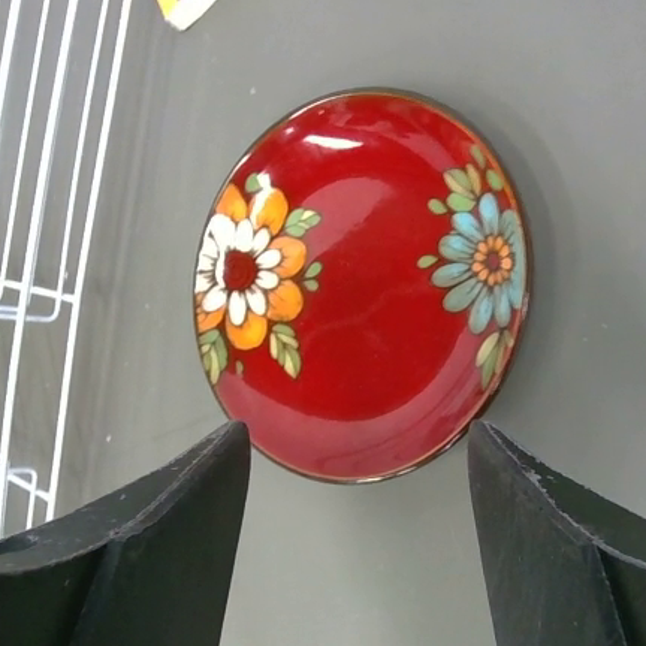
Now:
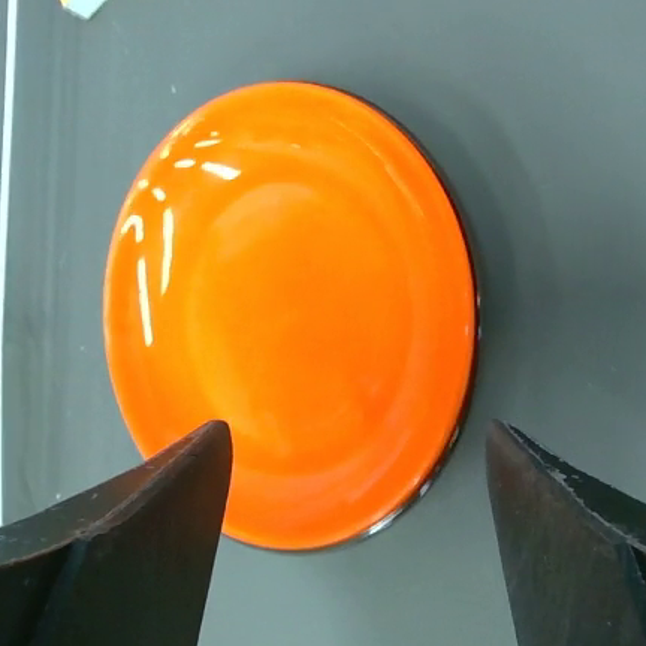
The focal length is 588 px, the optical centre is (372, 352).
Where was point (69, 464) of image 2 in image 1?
[120, 408]
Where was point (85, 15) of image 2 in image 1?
[181, 27]
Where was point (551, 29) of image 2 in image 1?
[569, 56]
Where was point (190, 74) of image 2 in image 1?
[266, 76]
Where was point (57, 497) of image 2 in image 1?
[105, 438]
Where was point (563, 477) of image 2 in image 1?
on the gripper
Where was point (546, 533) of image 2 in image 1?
on the gripper
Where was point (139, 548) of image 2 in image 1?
on the gripper
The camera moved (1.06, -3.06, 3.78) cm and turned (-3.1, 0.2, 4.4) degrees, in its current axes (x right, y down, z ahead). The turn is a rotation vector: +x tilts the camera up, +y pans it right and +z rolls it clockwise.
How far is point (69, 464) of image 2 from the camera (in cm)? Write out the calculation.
Same point in image 1: (120, 408)
Lens distortion: small
Corrected for the turn = (120, 408) rotated by (3.1, -0.2, -4.4) degrees = (123, 395)
Disparity in y = 395 - 464 = -69 px
Pixels from centre = 395 - 352 = 43 px
Depth = (focal length * move down - pixels from centre * move ahead) / disparity = (588 * (-3.06) - 43 * 3.78) / (-69) = (-1799.28 - 162.54) / (-69) = -1961.82 / (-69) = 28.4 cm
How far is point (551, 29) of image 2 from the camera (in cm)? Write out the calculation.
Same point in image 1: (569, 56)
Lens distortion: small
Corrected for the turn = (569, 56) rotated by (3.1, -0.2, -4.4) degrees = (547, 1)
Disparity in y = 1 - 29 = -28 px
Pixels from centre = 1 - 352 = -351 px
Depth = (focal length * move down - pixels from centre * move ahead) / disparity = (588 * (-3.06) - (-351) * 3.78) / (-28) = (-1799.28 - (-1326.78)) / (-28) = -472.5 / (-28) = 16.9 cm
